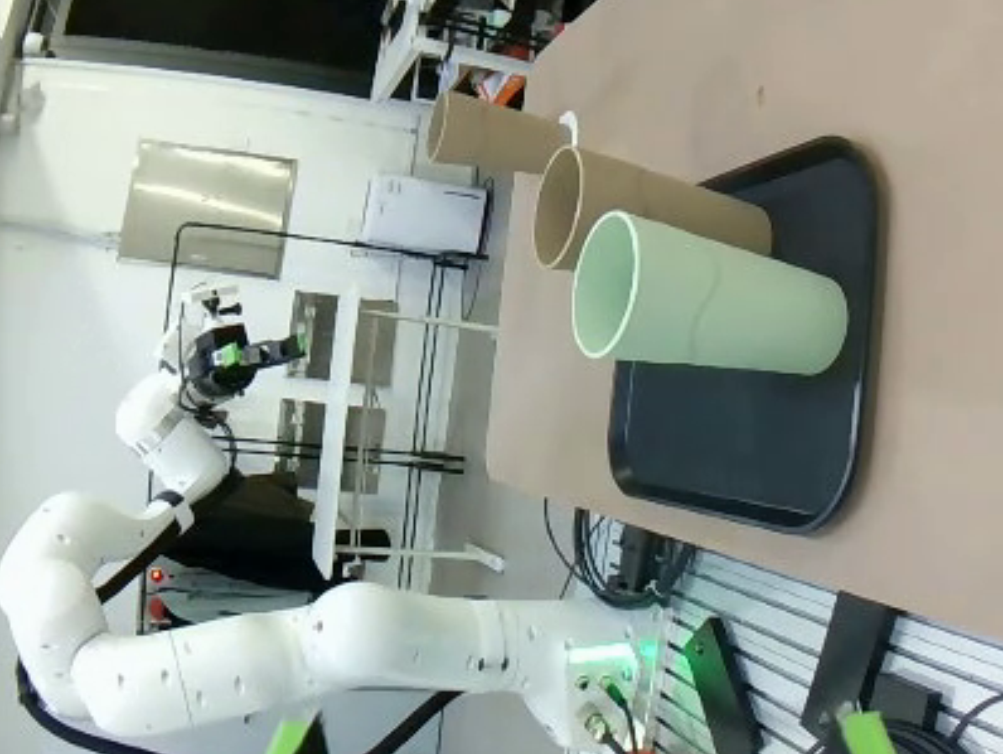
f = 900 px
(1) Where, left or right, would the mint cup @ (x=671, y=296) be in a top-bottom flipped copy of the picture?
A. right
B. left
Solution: A
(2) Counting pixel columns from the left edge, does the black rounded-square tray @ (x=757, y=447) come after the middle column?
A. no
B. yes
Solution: B
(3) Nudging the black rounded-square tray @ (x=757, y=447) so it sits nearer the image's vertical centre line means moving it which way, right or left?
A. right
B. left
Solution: B
